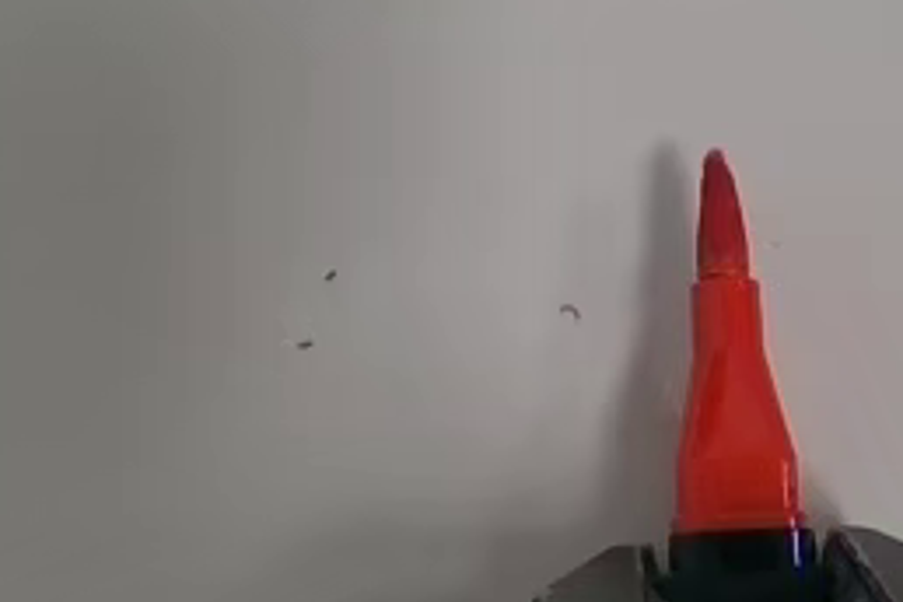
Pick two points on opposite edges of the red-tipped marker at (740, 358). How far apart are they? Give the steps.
Physical span ≈ 2.4 cm
Endpoints: (740, 208), (740, 530)
Span in pixels = 530 - 208 = 322 px
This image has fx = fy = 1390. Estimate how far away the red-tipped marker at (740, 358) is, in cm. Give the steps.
Distance = focal length * physical span / span in pixels = 1390 * 2.4 / 322 = 10.4 cm
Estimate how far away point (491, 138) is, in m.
0.106
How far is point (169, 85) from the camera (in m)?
0.107
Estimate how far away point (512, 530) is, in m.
0.100
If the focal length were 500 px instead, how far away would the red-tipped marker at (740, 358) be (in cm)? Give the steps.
Distance = focal length * physical span / span in pixels = 500 * 2.4 / 322 = 3.7 cm
